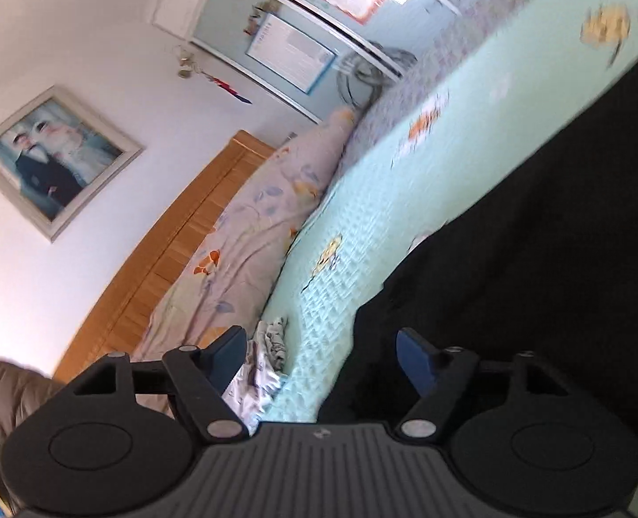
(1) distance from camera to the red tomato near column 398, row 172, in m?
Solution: I don't see the red tomato anywhere in the frame.
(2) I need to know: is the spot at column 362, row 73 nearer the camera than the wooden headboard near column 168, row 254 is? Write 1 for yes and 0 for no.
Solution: 0
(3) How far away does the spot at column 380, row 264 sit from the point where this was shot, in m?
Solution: 0.373 meters.
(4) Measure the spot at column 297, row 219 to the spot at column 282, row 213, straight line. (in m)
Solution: 0.054 meters.
